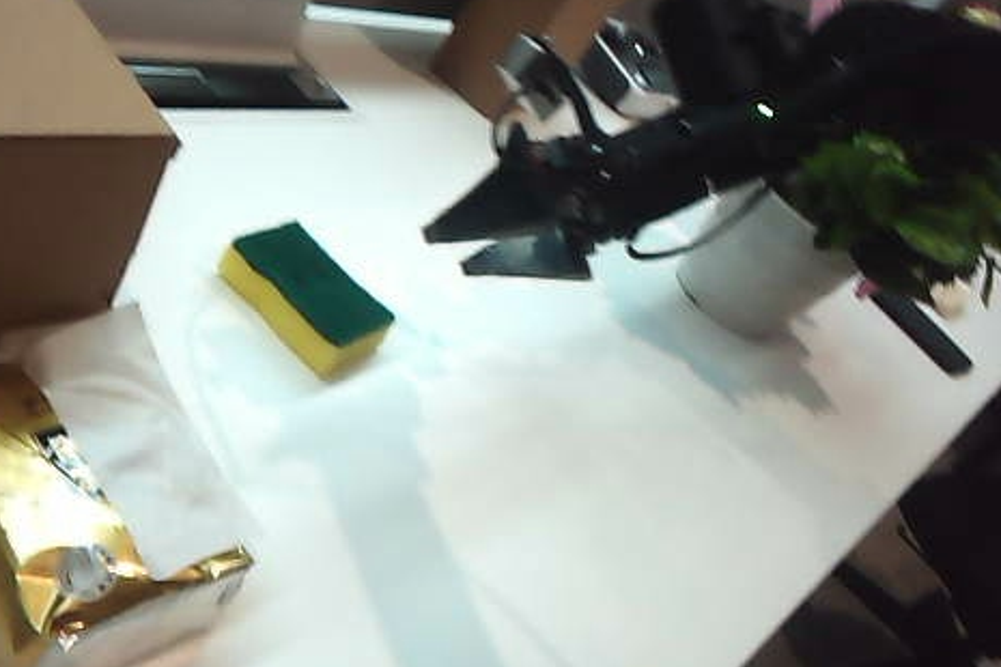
(1) How much does the sponge measure along its longest side?
A. 11 centimetres
B. 23 centimetres
Solution: A. 11 centimetres
